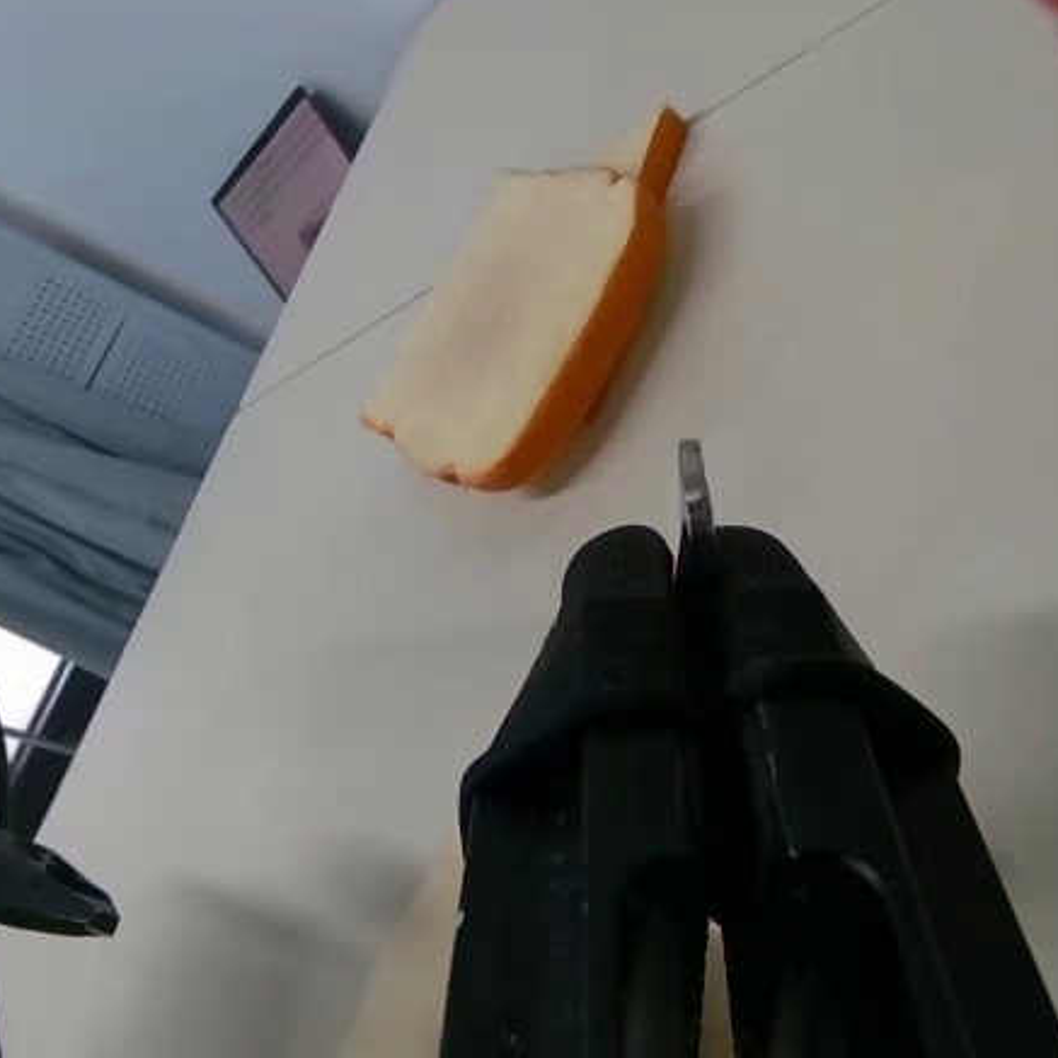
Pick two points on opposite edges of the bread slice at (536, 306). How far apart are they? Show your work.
Real size ≈ 10.4 cm
Opposite edges: (439, 476), (613, 174)
Size in the image = √((613 − 439)² + (476 − 174)²) = 349 px
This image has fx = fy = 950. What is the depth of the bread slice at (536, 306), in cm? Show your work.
Depth = focal length × real size ÷ size in the image = 950 × 10.4 ÷ 349 = 28.3 cm
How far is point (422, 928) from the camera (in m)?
0.23
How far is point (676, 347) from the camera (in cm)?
25.5
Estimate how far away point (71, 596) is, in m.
1.25
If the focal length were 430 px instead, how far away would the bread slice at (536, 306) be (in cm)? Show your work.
Depth = focal length × real size ÷ size in the image = 430 × 10.4 ÷ 349 = 12.8 cm
